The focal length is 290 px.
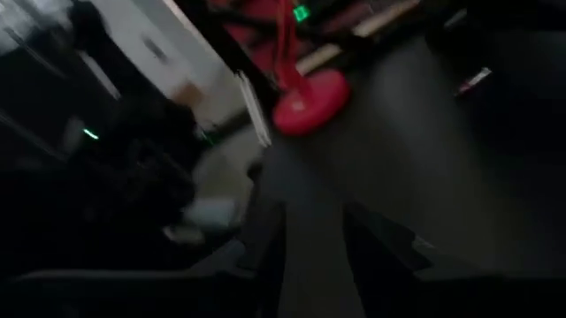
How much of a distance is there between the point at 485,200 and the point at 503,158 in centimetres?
4.4

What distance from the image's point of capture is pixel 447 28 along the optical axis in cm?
27.2

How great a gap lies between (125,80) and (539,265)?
681mm

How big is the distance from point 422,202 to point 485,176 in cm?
5.5

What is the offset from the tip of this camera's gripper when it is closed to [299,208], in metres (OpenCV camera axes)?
(0.006, 0.039, 0.244)

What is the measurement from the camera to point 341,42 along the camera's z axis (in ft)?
1.786

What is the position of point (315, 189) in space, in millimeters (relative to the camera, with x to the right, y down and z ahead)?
(37, 36, 360)

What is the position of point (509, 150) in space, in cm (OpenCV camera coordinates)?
(19.1, -0.9, 24.4)

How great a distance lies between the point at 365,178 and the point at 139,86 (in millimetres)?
520

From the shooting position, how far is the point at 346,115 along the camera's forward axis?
0.428 meters

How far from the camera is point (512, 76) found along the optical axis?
0.967 feet

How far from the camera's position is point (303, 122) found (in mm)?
460

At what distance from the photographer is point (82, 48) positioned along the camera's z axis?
574 mm

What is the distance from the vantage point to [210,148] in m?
0.671

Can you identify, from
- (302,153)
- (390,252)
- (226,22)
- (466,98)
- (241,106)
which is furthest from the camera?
(241,106)

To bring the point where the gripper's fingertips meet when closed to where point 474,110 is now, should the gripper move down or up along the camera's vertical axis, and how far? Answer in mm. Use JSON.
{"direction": "up", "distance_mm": 70}

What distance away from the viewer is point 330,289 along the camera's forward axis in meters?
0.257

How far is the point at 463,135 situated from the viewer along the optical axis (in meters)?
0.282

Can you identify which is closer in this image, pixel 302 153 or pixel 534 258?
pixel 534 258

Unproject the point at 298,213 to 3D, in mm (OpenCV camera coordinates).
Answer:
(16, 63, 348)

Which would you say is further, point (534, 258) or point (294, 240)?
point (294, 240)

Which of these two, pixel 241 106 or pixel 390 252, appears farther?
pixel 241 106

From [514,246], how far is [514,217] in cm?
2.3

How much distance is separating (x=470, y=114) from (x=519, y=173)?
0.292ft

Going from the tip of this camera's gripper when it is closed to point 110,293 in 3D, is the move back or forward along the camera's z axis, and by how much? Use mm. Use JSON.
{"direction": "back", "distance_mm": 73}

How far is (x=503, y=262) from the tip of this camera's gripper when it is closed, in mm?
169

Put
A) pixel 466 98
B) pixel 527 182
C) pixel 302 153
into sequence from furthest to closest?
pixel 302 153 → pixel 466 98 → pixel 527 182
